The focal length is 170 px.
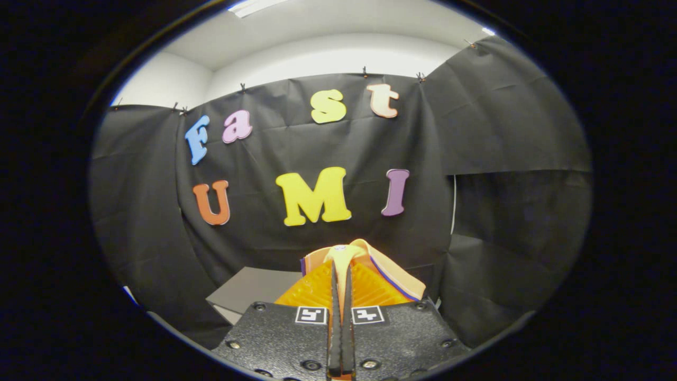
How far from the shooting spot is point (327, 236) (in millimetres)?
853

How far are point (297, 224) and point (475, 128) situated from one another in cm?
98.5

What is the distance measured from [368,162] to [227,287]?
34.21 inches

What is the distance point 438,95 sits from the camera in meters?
0.645

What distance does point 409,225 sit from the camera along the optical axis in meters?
0.871

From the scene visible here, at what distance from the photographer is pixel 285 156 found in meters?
0.794

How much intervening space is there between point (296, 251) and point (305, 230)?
0.152 meters

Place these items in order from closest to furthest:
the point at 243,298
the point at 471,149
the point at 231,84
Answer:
the point at 243,298 → the point at 471,149 → the point at 231,84

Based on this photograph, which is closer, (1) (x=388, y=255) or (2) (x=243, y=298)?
(2) (x=243, y=298)

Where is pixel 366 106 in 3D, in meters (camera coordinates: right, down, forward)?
(0.125, -0.524, 0.793)

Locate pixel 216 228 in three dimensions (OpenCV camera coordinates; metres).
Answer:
(-0.777, 0.254, 0.800)

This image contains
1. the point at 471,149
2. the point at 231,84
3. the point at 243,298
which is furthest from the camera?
the point at 231,84

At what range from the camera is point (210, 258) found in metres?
0.795

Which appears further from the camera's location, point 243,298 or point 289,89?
point 289,89

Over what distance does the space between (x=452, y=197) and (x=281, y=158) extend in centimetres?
92.3

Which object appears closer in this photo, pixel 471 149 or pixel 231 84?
pixel 471 149

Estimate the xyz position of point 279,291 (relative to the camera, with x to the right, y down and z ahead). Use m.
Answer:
(-0.201, 0.356, 0.419)

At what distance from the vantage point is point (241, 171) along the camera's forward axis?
790 mm

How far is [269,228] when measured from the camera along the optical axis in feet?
2.722

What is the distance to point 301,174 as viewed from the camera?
0.807 meters

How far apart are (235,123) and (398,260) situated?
131.3 cm

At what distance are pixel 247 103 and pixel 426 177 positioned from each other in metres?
1.125

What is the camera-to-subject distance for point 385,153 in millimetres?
825
